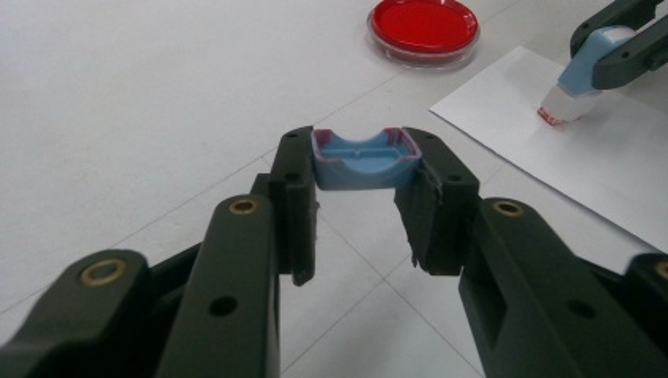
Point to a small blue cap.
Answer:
(364, 159)

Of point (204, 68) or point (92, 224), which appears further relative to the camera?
point (204, 68)

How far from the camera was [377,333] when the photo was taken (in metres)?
0.134

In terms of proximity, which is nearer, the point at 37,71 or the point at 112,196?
the point at 112,196

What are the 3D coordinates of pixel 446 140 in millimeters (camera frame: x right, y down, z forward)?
(64, -28, 195)

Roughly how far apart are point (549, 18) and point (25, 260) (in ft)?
1.236

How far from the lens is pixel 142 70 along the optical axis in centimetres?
23.2

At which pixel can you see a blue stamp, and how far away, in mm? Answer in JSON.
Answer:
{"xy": [578, 77], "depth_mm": 179}

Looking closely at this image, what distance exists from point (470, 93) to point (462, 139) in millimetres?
43

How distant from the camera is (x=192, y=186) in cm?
17.5

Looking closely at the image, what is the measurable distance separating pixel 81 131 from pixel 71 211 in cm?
5.8

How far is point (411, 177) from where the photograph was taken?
7.5cm

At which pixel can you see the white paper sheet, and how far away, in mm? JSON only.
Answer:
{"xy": [583, 166], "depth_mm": 184}

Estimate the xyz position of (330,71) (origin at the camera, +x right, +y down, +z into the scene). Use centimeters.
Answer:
(-0.3, -8.0, 23.2)

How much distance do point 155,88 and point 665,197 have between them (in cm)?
29.6

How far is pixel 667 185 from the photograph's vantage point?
0.177 meters

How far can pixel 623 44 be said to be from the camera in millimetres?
163

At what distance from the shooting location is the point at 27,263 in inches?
5.87

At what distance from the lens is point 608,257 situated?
6.05 inches

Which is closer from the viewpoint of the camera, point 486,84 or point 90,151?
point 90,151
